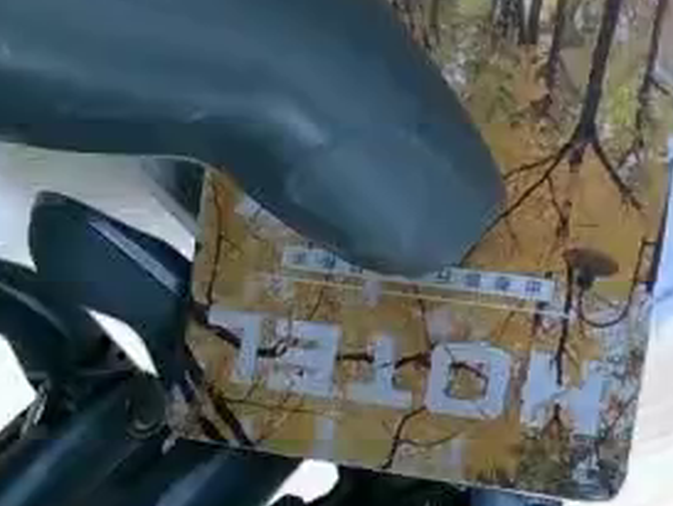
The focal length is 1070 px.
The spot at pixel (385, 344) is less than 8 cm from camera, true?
no
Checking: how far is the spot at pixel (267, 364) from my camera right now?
Measured from the camera, the spot at pixel (267, 364) is 13 cm away.
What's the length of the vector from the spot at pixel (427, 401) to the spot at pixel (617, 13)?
The distance from the spot at pixel (427, 401) to the spot at pixel (617, 13) is 5 cm.
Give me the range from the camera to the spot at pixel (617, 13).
Measured from the camera, the spot at pixel (617, 13) is 12 cm away.
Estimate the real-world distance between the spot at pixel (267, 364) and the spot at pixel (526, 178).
The spot at pixel (526, 178) lies at a distance from the spot at pixel (267, 364) of about 4 cm.
